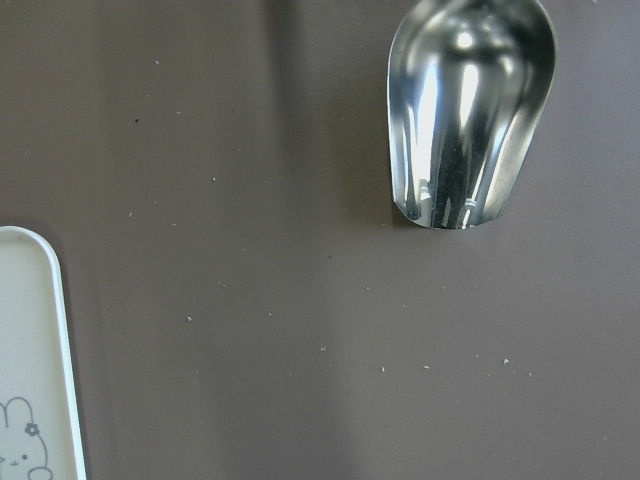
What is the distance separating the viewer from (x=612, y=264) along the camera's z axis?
301mm

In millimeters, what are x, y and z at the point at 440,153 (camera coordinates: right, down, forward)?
(75, -54, 292)

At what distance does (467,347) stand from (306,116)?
0.19m

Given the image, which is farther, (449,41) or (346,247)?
(346,247)

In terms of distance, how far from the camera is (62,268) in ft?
1.08

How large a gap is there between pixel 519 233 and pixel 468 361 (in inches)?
3.60

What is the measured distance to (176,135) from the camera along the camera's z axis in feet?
1.07

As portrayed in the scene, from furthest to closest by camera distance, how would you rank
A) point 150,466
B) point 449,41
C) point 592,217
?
point 150,466 > point 592,217 > point 449,41

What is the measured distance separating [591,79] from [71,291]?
1.262 feet

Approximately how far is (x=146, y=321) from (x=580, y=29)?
1.164 ft

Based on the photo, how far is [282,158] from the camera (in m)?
0.32

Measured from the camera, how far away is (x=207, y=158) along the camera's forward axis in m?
0.32

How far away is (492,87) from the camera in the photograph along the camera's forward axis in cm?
28.4

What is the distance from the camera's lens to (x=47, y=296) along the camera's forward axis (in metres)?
0.33

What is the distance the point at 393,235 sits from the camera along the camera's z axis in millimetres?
313

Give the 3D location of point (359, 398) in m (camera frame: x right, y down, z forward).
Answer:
(0.026, 0.108, 0.313)

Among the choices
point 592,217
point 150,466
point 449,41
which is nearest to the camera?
point 449,41

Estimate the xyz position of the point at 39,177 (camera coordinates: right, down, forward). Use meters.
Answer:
(-0.203, -0.044, 0.333)

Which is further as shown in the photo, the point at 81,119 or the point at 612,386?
the point at 81,119

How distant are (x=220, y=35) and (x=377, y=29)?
10.9 centimetres

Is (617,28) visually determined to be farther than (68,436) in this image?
No

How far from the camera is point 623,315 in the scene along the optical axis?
0.985ft

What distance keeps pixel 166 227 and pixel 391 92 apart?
0.582 feet
